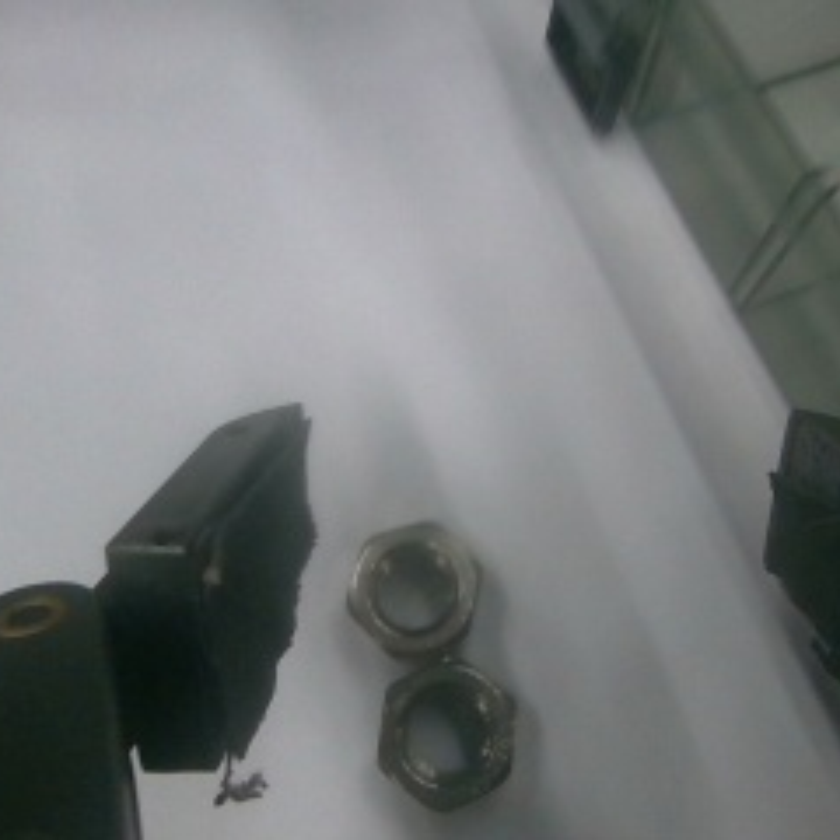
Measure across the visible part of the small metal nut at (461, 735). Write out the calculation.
Real size ≈ 2.0 cm
Edge pixels: (383, 735), (512, 735)
Size in pixels = 512 - 383 = 129 px
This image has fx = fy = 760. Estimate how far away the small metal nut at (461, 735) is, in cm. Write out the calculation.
Distance = focal length × real size / size in pixels = 760 × 2.0 / 129 = 11.8 cm
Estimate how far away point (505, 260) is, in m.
0.157
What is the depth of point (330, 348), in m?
0.151
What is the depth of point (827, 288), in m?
0.117
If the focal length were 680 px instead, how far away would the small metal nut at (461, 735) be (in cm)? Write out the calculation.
Distance = focal length × real size / size in pixels = 680 × 2.0 / 129 = 10.5 cm
